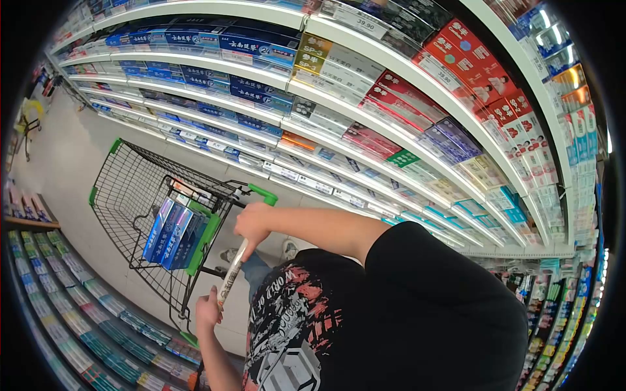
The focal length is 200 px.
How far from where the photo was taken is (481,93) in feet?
0.875

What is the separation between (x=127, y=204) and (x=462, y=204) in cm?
176.4

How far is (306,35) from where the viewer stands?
32.6cm

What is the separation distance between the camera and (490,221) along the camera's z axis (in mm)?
798

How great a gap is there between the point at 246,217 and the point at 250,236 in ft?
0.157

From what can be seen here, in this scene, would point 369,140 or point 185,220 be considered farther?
point 369,140

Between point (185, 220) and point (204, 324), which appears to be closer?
point (204, 324)

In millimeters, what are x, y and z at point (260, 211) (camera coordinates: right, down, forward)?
(-125, 20, 481)

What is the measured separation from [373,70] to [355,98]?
10.9cm

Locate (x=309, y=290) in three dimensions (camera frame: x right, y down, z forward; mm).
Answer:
(-4, 154, 333)

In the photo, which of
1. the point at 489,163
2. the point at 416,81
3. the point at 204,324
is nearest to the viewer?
the point at 416,81

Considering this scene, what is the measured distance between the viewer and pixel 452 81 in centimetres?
28.5

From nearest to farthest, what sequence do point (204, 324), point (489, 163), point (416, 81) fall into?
point (416, 81)
point (204, 324)
point (489, 163)

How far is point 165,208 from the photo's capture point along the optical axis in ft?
1.636

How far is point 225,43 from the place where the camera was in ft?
1.214

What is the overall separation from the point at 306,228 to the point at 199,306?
36.2 cm

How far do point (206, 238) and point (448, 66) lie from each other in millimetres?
882

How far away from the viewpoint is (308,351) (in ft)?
0.697

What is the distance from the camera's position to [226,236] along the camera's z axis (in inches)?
50.31

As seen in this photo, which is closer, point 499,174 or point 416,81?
point 416,81

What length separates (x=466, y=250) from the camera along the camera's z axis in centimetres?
132.2

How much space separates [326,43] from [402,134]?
34.6 cm

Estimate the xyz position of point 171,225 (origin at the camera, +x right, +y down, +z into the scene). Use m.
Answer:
(-0.444, 0.070, 0.522)
